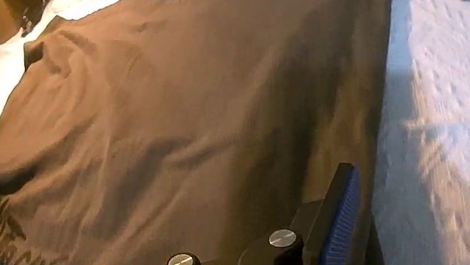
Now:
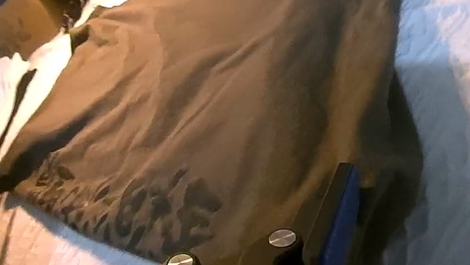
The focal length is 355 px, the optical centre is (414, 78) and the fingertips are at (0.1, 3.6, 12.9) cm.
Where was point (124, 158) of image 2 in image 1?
[76, 237]
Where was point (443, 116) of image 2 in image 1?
out of view
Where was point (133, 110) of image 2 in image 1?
[83, 177]
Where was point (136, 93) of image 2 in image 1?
[85, 156]
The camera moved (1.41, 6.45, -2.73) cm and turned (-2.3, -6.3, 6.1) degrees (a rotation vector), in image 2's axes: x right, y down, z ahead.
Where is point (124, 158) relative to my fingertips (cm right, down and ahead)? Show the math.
Same point in image 1: (76, 237)
Lens distortion: too large to triangulate
Depth ~ 18.9 cm
Right of the camera ~ -21.2 cm
Down from the camera ~ 5.8 cm
From the fingertips = (right, down, depth) - fingertips = (-21.2, 5.8, 18.9) - (0.1, 3.6, 12.9) = (-21.3, 2.2, 6.0) cm
Between the fingers? no
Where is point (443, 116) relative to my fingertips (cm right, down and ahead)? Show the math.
Same point in image 1: out of view, so can't triangulate
Depth ~ 17.6 cm
Right of the camera = (x - centre x) * depth / focal length = (443 - 414) * 17.6 / 355 = 1.4 cm
Down from the camera = (y - centre y) * depth / focal length = (116 - 78) * 17.6 / 355 = 1.9 cm
From the fingertips = (right, down, depth) - fingertips = (1.4, 1.9, 17.6) - (0.1, 3.6, 12.9) = (1.3, -1.7, 4.7) cm
Between the fingers? no
